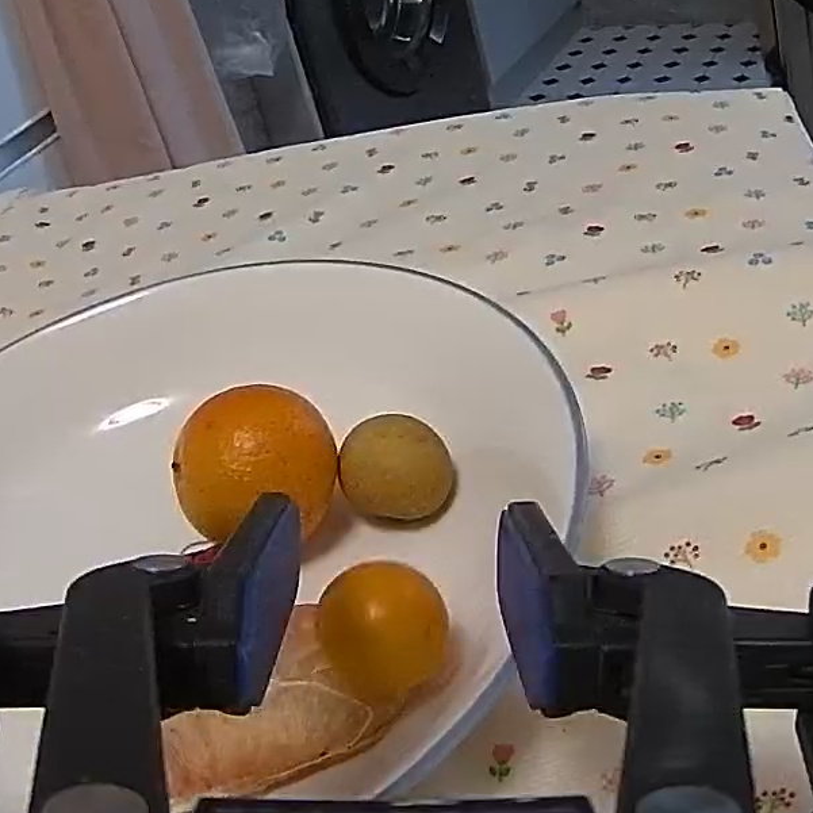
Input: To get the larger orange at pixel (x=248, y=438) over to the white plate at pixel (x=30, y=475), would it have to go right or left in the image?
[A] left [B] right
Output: [A] left
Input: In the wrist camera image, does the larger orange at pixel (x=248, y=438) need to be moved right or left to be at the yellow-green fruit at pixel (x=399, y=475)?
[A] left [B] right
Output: [B] right
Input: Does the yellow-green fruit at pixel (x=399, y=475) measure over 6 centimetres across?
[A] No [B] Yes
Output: [A] No
